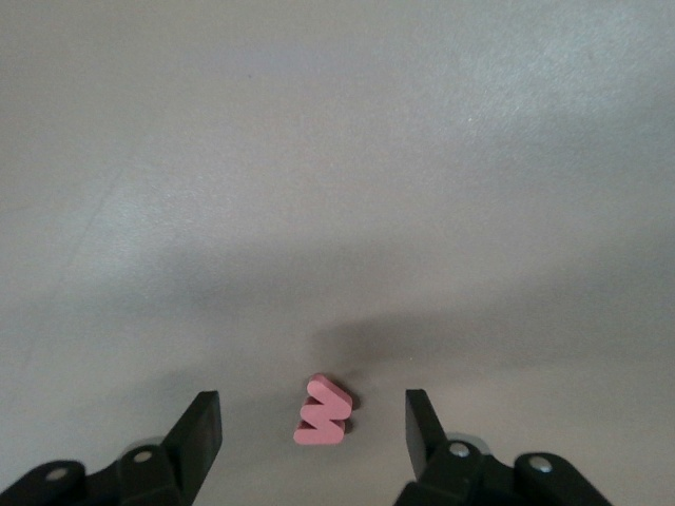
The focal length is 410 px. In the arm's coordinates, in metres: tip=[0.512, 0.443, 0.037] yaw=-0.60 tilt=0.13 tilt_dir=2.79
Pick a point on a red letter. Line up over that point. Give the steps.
Red letter: pixel (324, 412)
Where the gripper would land: (328, 360)
Offset right in the picture: about -0.001 m
Offset up in the picture: about -0.025 m
Picture right, in the arm's axes = (cos(yaw), sin(yaw)) = (cos(-0.60), sin(-0.60)) = (0.825, -0.565)
Picture up, in the arm's axes = (-sin(yaw), cos(yaw)) = (0.565, 0.825)
Move = offset right * picture right + offset up * picture up = -0.001 * (0.825, -0.565) + (-0.025) * (0.565, 0.825) = (-0.015, -0.020) m
Target = tip + move = (0.512, 0.443) + (-0.015, -0.020) = (0.497, 0.423) m
Length of the move = sqrt((-0.015)^2 + (-0.020)^2) = 0.025 m
Lined up before moving (within 0.02 m)? 0.025 >= 0.02, so no
